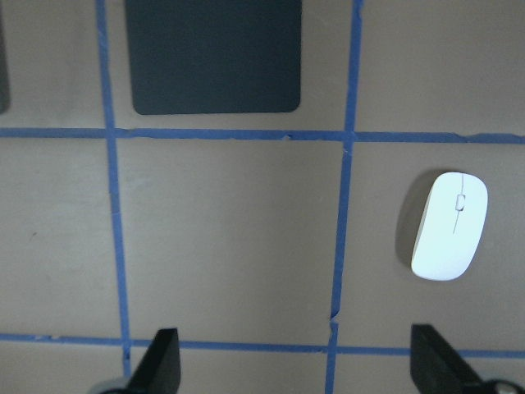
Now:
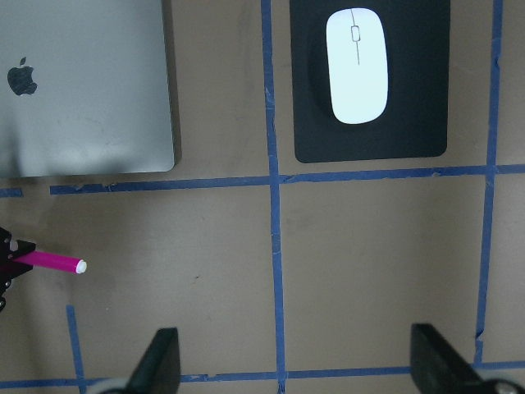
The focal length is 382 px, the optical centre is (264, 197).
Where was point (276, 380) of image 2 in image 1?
[120, 347]
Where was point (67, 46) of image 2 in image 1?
out of view
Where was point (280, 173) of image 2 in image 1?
[116, 126]
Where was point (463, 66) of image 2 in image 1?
[317, 15]
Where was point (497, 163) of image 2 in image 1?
[356, 129]
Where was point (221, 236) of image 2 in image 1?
[57, 192]
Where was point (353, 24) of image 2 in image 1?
out of view
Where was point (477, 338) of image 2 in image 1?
[331, 319]
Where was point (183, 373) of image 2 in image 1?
[26, 332]
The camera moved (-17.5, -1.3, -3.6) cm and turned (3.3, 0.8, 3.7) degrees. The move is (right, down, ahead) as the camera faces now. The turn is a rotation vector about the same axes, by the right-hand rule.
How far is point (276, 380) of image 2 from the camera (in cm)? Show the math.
Match in image 1: (120, 347)
Lens distortion: small
With the camera's turn undone = (120, 347) rotated by (-3.3, -0.8, -3.7) degrees = (121, 383)
Parallax in x = 121 − 276 = -155 px
Pixels from centre = 121 − 264 = -143 px
Depth = (focal length × move right − pixels from centre × move ahead) ÷ parallax = (382 × (-17.5) − (-143) × (-3.6)) ÷ (-155) = (-6685 − 514.8) ÷ (-155) = -7199.8 ÷ (-155) = 46.5 cm
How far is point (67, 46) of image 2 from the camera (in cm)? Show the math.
Match in image 1: out of view, so can't triangulate
Estimated depth ≈ 39.1 cm
